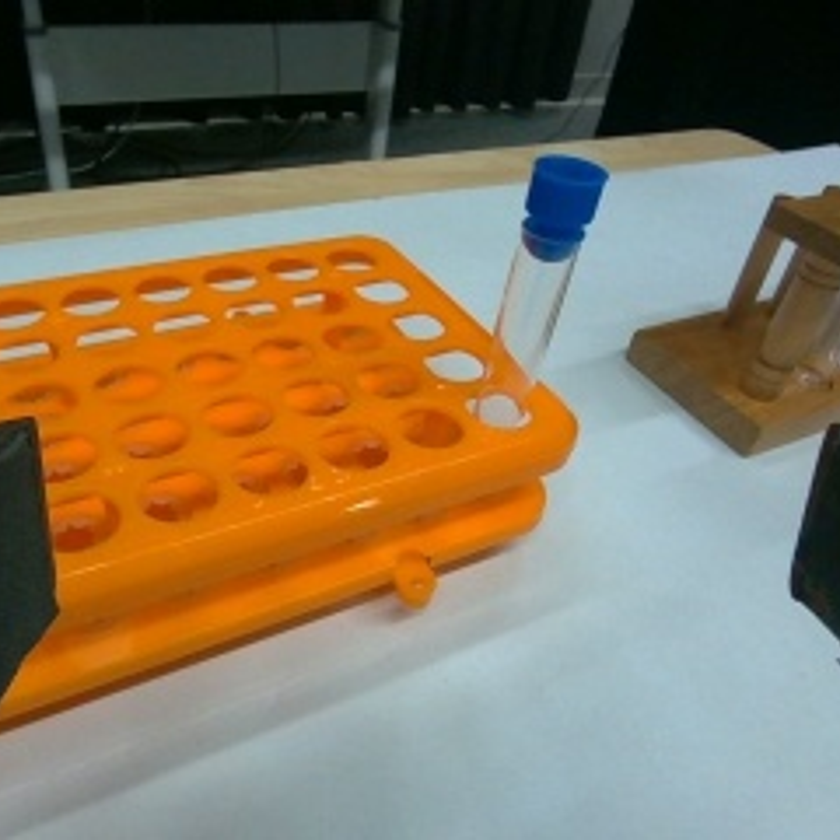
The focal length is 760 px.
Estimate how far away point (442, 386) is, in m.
0.22
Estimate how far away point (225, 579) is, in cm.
18.2
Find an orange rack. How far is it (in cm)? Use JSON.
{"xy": [281, 474], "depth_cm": 18.9}
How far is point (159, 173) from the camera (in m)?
1.91
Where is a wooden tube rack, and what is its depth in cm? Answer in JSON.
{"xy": [691, 355], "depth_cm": 30.3}
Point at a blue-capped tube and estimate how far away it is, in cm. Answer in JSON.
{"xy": [568, 180], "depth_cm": 16.3}
